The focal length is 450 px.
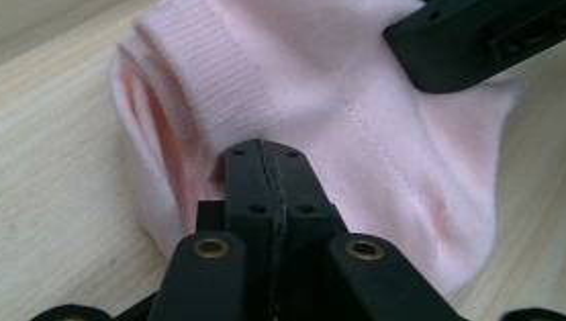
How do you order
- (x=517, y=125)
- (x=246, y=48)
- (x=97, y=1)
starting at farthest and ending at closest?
(x=517, y=125), (x=97, y=1), (x=246, y=48)

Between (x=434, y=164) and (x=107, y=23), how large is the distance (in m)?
0.107

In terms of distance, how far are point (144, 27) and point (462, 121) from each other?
0.267 feet

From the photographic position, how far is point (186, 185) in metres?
0.092

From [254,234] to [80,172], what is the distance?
67 mm

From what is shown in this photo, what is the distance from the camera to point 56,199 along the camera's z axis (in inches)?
4.26

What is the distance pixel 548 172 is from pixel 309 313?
12.3cm

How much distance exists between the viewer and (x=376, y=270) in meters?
0.063

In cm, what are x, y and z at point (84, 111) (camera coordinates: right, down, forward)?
(-5.7, -1.4, 12.2)

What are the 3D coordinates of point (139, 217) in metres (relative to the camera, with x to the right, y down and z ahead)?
(-0.037, 0.015, 0.112)

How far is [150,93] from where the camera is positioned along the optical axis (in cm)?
8.9

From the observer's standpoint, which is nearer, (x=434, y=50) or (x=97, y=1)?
(x=434, y=50)

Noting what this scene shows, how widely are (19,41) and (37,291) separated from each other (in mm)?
77

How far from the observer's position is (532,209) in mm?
151

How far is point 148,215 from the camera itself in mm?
105

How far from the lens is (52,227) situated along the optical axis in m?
0.105

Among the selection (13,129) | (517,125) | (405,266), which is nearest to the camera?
(405,266)

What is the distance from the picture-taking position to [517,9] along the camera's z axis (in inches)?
4.01

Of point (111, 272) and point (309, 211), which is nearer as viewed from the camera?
point (309, 211)

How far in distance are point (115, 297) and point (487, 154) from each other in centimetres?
10.0

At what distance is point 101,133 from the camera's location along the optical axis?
120 millimetres

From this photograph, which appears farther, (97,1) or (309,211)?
(97,1)

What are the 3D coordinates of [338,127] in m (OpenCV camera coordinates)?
(0.013, -0.008, 0.107)
